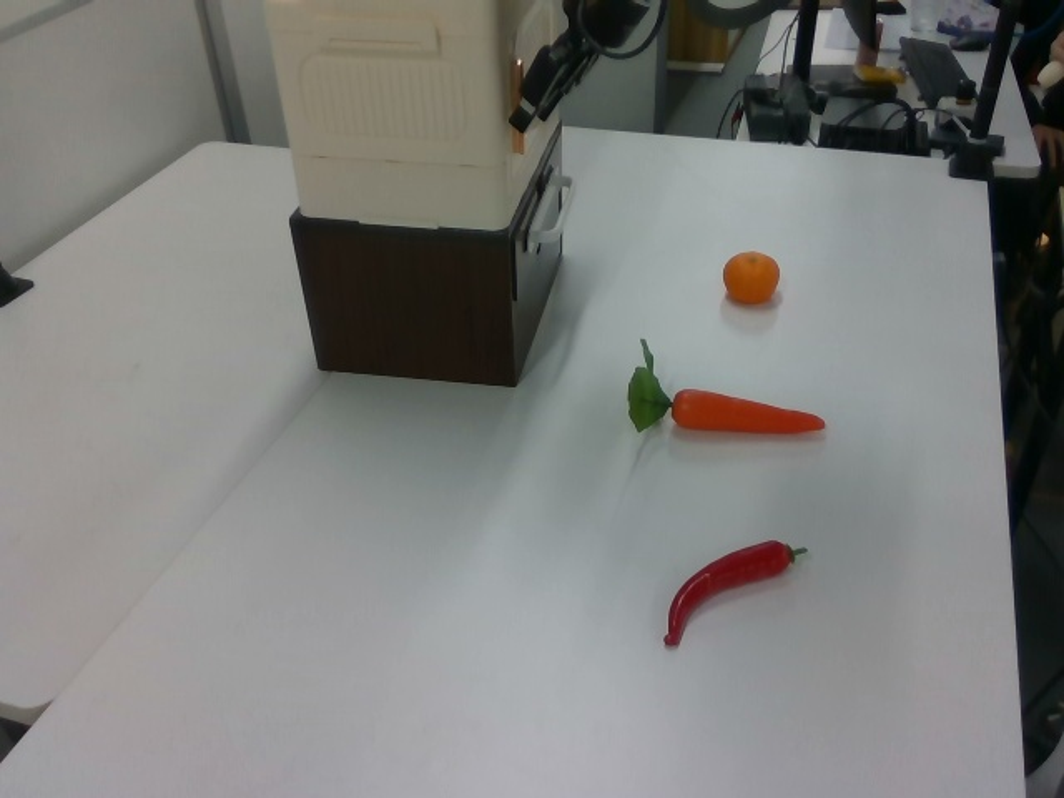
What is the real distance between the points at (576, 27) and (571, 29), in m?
0.006
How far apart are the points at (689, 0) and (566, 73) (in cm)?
19.5
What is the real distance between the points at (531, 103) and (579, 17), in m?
0.10
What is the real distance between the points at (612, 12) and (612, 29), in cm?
1.7
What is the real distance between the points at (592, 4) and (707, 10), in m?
0.16
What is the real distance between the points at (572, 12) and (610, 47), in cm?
5.0
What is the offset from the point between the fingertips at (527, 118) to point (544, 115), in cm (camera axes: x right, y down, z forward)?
1.8, -0.9, 2.0
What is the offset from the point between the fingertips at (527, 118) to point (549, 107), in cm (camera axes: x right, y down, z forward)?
2.4, -1.6, 1.3
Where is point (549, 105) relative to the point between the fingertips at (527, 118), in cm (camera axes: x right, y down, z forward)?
2.4, -1.8, 1.3
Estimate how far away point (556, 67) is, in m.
0.99
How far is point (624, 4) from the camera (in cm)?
98.0
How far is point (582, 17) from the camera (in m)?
0.98
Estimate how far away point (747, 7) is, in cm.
84.1
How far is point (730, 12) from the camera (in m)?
0.85
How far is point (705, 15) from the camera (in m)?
0.87
